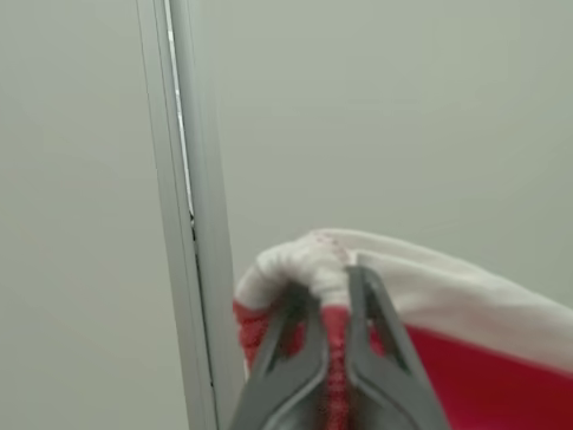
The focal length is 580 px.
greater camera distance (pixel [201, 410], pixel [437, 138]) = pixel [437, 138]
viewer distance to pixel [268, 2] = 0.734 metres
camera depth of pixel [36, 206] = 0.616 metres
